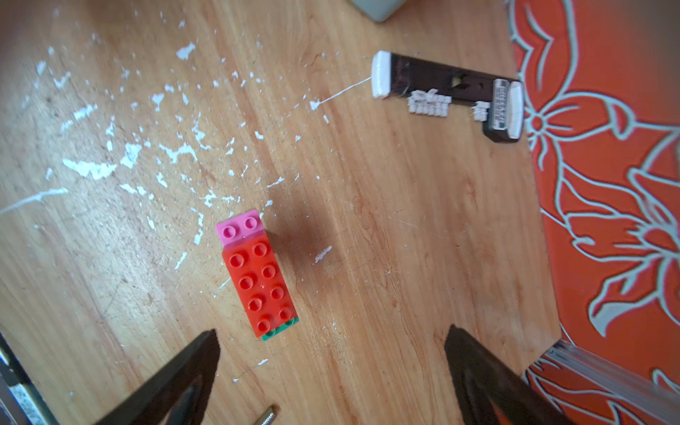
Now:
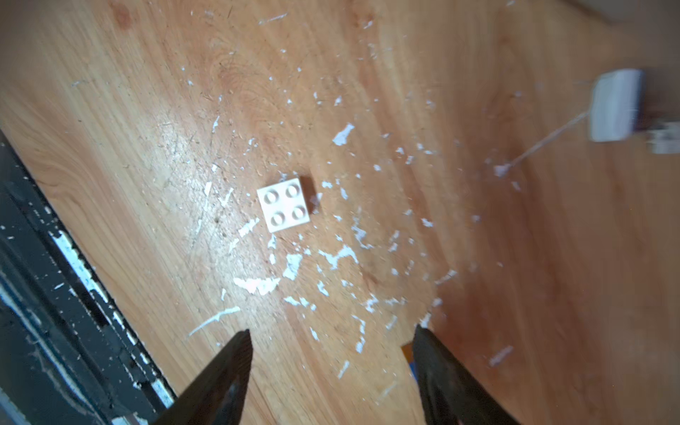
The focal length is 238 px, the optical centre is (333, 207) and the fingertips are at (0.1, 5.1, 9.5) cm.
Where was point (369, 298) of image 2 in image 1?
[207, 193]
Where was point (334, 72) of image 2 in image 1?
[179, 2]
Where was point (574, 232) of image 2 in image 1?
[369, 160]
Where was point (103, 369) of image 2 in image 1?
out of view
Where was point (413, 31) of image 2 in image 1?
out of view
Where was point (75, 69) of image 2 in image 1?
out of view
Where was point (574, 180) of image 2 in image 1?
[365, 122]
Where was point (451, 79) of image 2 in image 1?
[275, 32]
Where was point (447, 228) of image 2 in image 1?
[275, 142]
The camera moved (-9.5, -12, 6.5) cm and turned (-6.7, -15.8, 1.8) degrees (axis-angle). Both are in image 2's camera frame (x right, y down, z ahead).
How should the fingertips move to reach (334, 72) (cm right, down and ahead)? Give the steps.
Same point in image 1: (179, 2)
Lens distortion: small
Corrected for the turn = (179, 2) rotated by (6.7, 15.8, -1.8) degrees = (243, -14)
Parallax in x = 243 - 334 = -91 px
Pixels from centre = 243 - 333 = -90 px
Depth = (focal length * move right - pixels from centre * move ahead) / parallax = (238 * (-9.5) - (-90) * 6.5) / (-91) = (-2261 - (-585)) / (-91) = -1676 / (-91) = 18.4 cm
Right of the camera: about 0.1 cm
Down from the camera: about -9.6 cm
Offset = (right, down, depth) - fingertips = (0.1, -9.6, 18.4) - (0.1, 5.1, 9.5) = (0.0, -14.7, 8.9) cm
Would the fingertips close on that exact spot? no
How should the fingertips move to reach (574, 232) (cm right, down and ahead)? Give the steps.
Same point in image 1: (369, 160)
Lens distortion: small
Corrected for the turn = (369, 160) rotated by (6.7, 15.8, -1.8) degrees = (441, 122)
Parallax in x = 441 - 574 = -133 px
Pixels from centre = 441 - 333 = 108 px
Depth = (focal length * move right - pixels from centre * move ahead) / parallax = (238 * (-9.5) - 108 * 6.5) / (-133) = (-2261 - 702) / (-133) = -2963 / (-133) = 22.3 cm
Right of the camera = (x - centre x) * depth / focal length = (574 - 333) * 22.3 / 238 = 22.6 cm
Down from the camera = (y - centre y) * depth / focal length = (232 - 207) * 22.3 / 238 = 2.3 cm
Offset = (right, down, depth) - fingertips = (22.6, 2.3, 22.3) - (0.1, 5.1, 9.5) = (22.5, -2.8, 12.8) cm
Would the fingertips close on that exact spot? no
